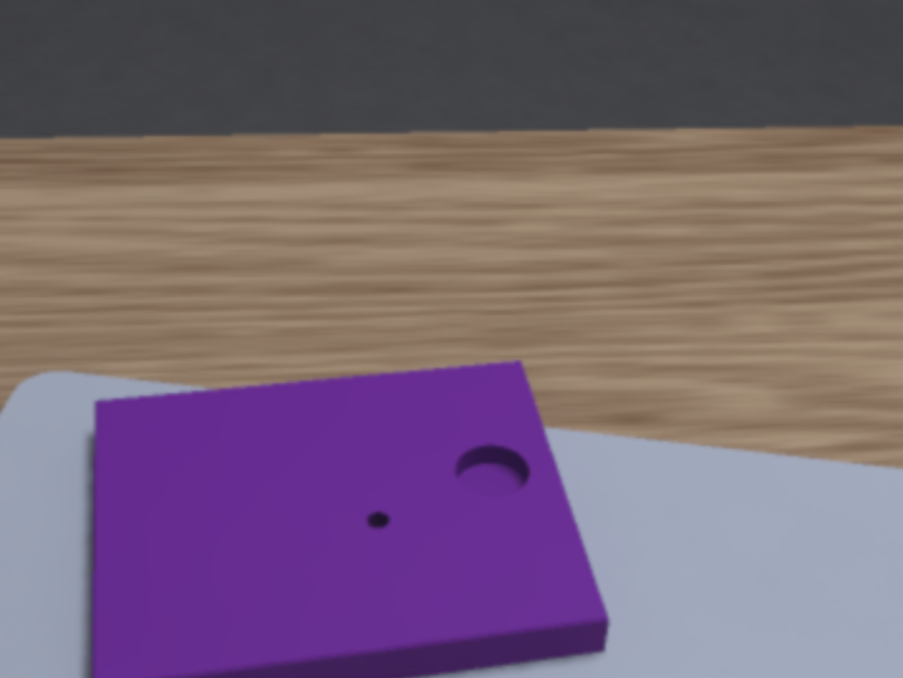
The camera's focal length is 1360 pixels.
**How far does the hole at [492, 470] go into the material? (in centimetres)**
0.5

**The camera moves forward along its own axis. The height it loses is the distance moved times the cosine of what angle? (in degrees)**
51

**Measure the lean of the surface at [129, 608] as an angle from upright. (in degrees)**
90

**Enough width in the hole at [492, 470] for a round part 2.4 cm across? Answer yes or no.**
No

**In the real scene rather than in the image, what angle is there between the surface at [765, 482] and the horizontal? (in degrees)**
0

